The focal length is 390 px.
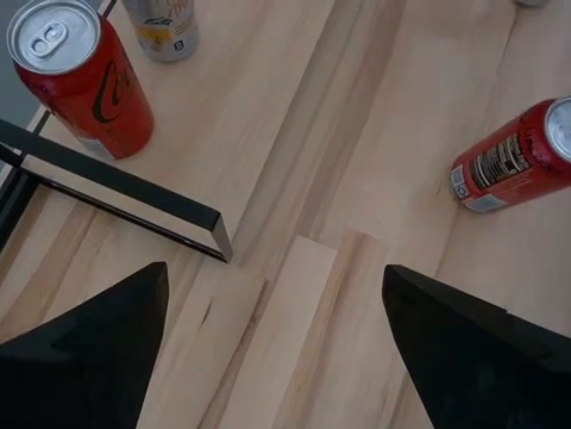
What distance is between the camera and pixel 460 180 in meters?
0.373

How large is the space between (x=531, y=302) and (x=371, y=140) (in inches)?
8.42

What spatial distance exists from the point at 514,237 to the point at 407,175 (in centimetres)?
11.8

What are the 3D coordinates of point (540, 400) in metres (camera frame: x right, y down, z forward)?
(0.040, 0.029, 0.063)

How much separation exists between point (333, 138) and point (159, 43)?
0.186 meters

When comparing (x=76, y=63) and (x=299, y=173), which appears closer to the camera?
(x=76, y=63)

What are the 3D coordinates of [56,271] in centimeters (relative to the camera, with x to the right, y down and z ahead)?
(-21.4, 5.3, 33.9)

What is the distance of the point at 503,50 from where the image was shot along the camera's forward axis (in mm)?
440

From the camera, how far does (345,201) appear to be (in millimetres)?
383

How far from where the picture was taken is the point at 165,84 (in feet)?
1.130

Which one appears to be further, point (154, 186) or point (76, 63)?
point (76, 63)

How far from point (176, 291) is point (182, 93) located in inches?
7.12

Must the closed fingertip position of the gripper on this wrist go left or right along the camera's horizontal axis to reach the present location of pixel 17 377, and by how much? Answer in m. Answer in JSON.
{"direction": "left", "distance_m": 0.030}

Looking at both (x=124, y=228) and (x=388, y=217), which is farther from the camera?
(x=388, y=217)

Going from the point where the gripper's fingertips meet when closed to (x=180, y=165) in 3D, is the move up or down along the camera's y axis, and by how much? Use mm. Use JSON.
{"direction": "up", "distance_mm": 63}

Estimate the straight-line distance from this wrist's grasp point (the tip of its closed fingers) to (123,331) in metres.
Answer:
0.051

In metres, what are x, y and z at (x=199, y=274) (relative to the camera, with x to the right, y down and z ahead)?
(-0.081, 0.056, 0.353)

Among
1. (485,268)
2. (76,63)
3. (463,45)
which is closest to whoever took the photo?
(76,63)

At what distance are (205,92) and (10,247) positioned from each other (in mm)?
235

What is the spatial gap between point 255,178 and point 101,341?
276mm

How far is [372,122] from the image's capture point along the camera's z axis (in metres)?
0.405

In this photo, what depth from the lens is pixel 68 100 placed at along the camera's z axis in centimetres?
22.6

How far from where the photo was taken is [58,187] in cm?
32.3

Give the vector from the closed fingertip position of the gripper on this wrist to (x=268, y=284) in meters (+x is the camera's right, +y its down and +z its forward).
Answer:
(-0.017, 0.045, 0.248)

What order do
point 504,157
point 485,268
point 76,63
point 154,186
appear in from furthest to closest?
point 485,268, point 504,157, point 76,63, point 154,186

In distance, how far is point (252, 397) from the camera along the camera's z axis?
334 millimetres

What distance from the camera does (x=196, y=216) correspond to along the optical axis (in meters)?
0.184
